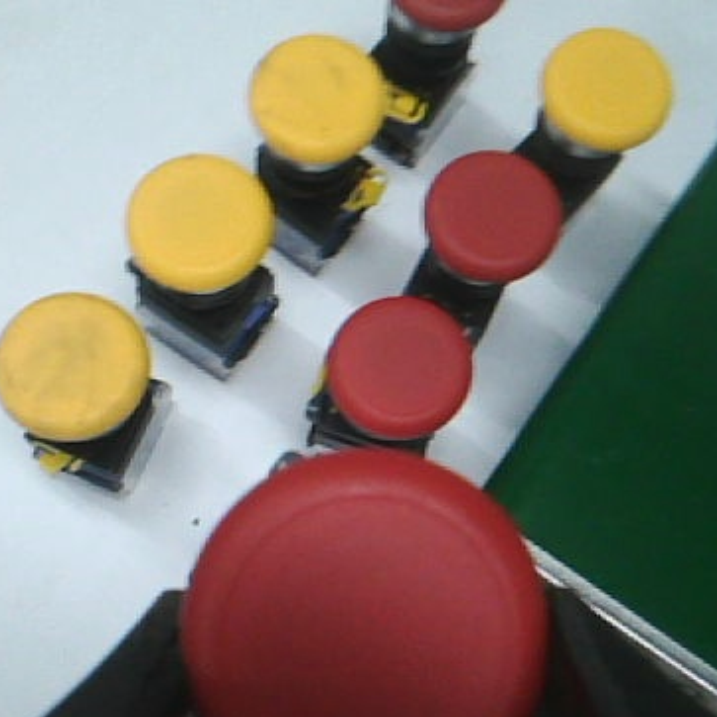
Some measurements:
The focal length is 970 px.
To grasp the yellow insert seen at (200,212), what opening width is needed, in centimeters? Reply in plain English.
About 3.8 centimeters, judging by the image.
What's the as-the-crow-flies distance from the larger bright yellow round button seen at (72,354) to the yellow insert seen at (200,212), in centimeters? Reply in plain English.
5.0 centimeters
Say the depth of the larger bright yellow round button seen at (72,354). (in centimeters) Reply in plain English.
Looks like 24.1 centimeters.
